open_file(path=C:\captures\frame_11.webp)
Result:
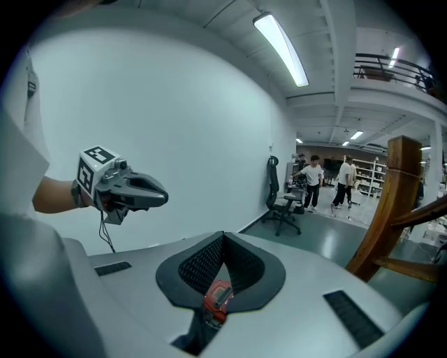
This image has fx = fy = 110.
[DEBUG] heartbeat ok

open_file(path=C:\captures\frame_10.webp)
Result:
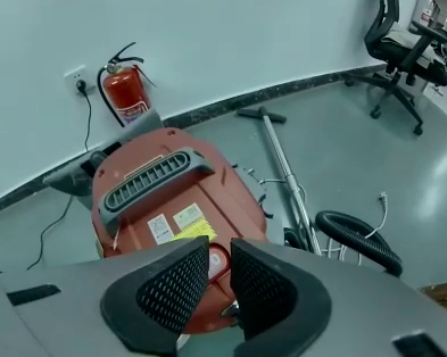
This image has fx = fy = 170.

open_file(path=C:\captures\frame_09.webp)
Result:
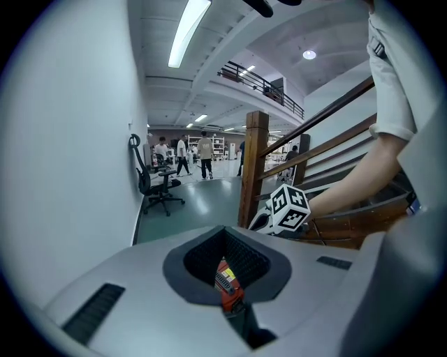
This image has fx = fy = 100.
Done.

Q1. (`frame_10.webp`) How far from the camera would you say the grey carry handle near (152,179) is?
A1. It's about 0.17 m away.

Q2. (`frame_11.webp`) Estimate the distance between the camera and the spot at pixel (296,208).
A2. Roughly 1.26 m from the viewpoint.

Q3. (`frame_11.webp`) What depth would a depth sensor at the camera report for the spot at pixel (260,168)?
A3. I'd say 1.47 m.

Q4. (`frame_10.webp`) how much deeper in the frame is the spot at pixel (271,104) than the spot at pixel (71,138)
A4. About 0.34 m.

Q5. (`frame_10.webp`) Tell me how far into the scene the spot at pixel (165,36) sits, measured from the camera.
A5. 0.47 m or so.

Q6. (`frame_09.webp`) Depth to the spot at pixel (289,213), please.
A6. That's 0.19 m.

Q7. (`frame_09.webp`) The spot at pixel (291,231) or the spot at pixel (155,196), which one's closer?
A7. Looks like the spot at pixel (291,231).

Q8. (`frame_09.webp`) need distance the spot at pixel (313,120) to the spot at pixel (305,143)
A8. It's about 1.46 m.

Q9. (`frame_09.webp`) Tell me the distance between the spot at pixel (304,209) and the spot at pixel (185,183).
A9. 3.02 m or so.

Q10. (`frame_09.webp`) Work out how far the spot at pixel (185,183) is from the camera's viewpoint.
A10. I'd say 2.93 m.

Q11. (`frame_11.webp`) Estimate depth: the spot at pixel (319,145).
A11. That's 4.30 m.

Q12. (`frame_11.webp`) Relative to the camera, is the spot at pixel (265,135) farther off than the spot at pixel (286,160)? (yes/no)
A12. No

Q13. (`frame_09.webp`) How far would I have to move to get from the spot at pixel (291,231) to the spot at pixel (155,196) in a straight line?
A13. Around 1.95 m, point to point.

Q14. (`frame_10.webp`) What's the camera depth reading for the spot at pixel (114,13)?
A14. The spot at pixel (114,13) sits about 0.34 m away.

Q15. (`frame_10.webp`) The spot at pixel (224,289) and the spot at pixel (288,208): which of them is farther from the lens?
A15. The spot at pixel (288,208) is more distant.

